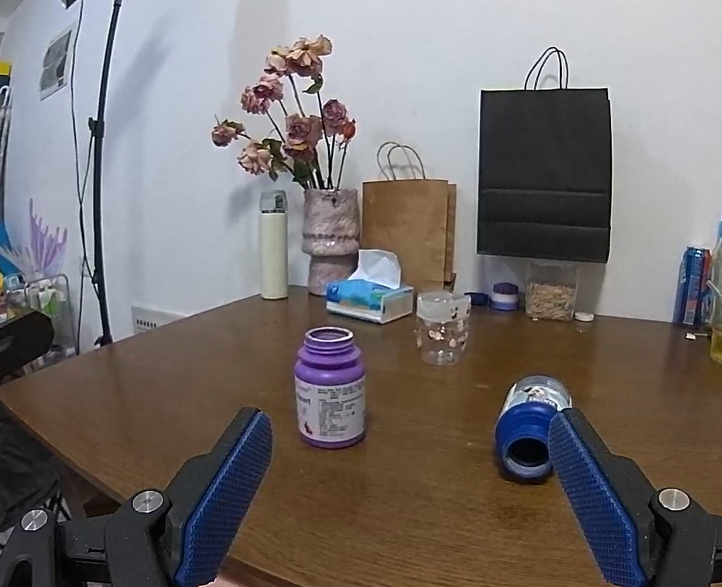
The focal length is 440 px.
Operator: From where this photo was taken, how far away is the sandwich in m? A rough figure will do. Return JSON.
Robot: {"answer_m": null}
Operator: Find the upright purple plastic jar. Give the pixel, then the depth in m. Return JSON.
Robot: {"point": [331, 387], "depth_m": 0.36}
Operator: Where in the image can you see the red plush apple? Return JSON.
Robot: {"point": null}
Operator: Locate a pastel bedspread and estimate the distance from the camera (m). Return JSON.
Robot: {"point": null, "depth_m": null}
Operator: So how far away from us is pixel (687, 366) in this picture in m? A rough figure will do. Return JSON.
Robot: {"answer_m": 0.52}
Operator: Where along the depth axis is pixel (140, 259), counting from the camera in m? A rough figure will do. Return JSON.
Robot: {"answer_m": 1.44}
